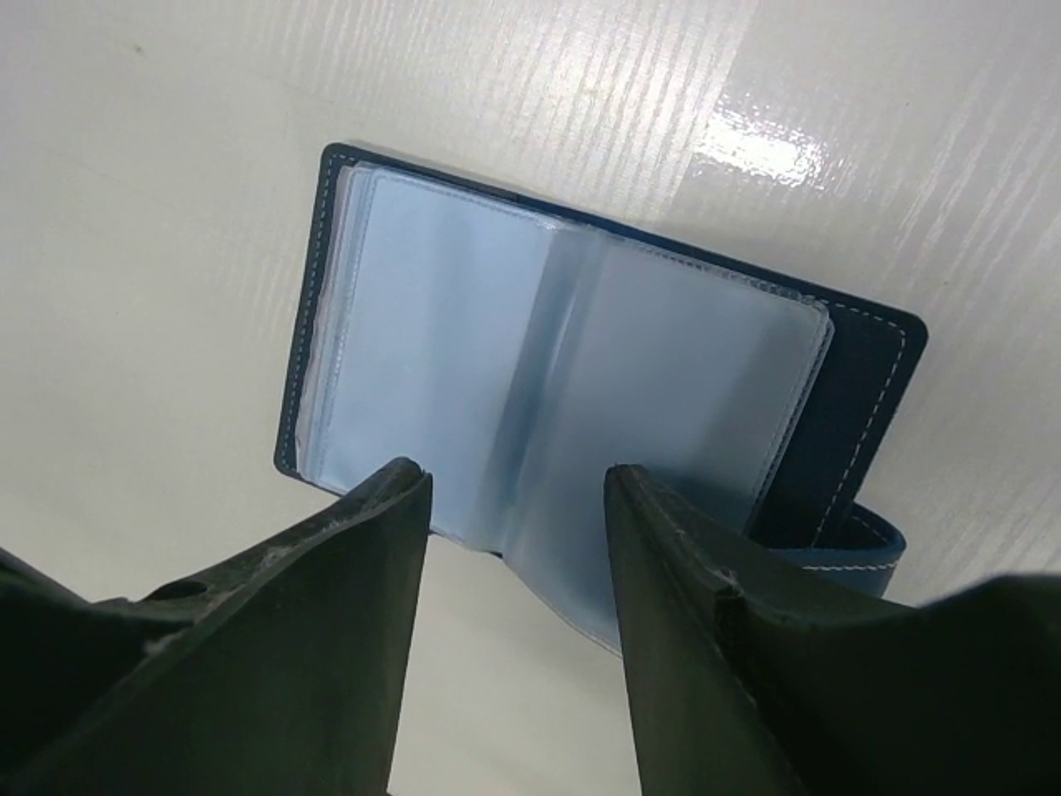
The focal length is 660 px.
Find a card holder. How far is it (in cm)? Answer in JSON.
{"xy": [564, 365], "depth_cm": 17.1}
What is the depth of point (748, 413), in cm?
15.9
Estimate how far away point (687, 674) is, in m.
0.080
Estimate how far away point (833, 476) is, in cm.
15.8
